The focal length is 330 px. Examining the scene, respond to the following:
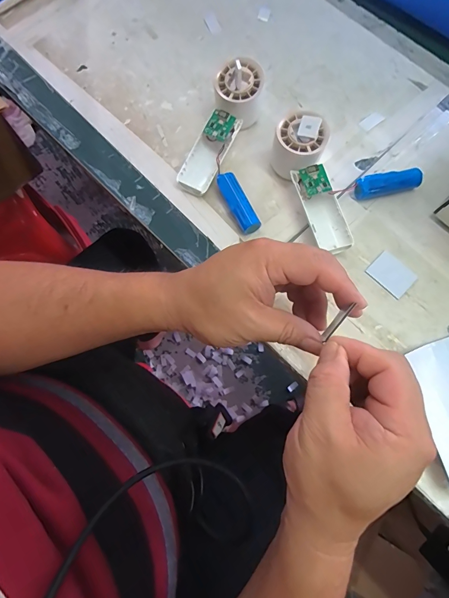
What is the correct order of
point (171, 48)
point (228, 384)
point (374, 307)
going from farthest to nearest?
point (228, 384) > point (171, 48) > point (374, 307)

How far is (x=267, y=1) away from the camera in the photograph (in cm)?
45.8

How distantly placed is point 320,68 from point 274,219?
0.747 ft

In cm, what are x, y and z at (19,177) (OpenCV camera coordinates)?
(-37.2, -22.0, 59.5)

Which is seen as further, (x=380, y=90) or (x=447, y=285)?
(x=380, y=90)

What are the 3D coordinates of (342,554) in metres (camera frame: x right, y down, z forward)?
(0.073, 0.157, 0.202)

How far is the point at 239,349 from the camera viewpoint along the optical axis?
1.049 m

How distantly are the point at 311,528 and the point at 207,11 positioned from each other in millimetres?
605

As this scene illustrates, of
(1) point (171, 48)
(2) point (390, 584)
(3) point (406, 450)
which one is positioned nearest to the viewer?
(3) point (406, 450)

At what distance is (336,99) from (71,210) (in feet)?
3.348

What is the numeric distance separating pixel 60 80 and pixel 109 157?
137 mm

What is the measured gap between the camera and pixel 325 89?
0.426 metres

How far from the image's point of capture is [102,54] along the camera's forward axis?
43.8 centimetres

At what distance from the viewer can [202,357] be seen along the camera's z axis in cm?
104.0

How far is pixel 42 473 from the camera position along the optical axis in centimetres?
23.8

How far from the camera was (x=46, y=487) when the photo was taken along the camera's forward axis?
23.3 centimetres

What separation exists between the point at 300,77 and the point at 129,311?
1.267ft

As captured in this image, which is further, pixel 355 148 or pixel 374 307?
pixel 355 148

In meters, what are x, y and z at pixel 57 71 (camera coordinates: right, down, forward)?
(-0.219, -0.299, 0.432)

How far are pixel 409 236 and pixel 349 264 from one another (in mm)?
82

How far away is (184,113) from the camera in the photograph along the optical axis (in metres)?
0.415

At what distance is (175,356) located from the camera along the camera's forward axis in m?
1.042

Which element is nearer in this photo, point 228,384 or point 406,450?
point 406,450
